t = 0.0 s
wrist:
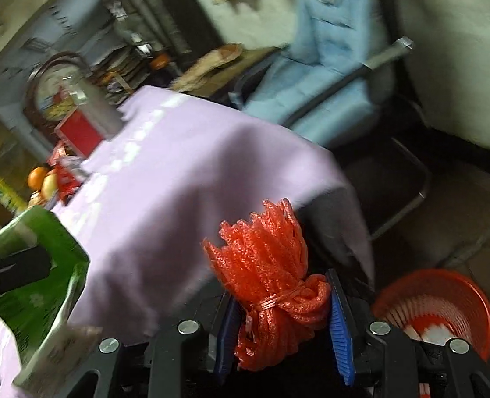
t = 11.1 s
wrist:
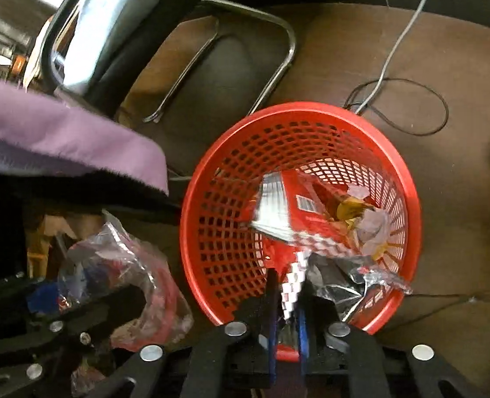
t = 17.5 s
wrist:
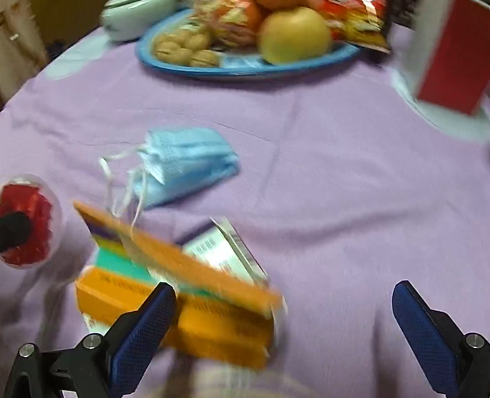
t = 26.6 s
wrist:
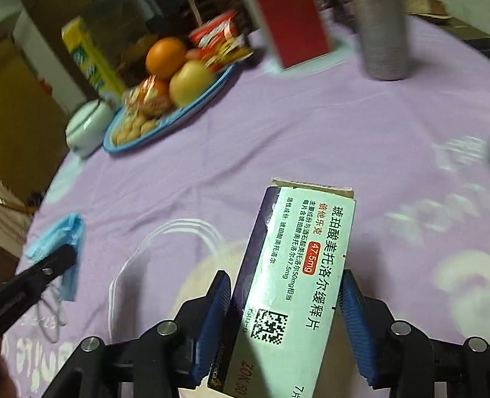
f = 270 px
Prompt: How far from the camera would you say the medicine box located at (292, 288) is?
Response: Roughly 4.0 inches

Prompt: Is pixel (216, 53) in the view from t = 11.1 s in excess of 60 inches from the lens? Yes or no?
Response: No

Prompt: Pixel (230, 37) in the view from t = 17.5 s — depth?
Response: Roughly 11.1 inches

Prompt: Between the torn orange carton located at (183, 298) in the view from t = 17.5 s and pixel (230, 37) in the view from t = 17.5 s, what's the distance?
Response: Roughly 11.4 inches

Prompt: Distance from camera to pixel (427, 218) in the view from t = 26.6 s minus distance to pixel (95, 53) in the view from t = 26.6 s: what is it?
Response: Roughly -12.9 inches

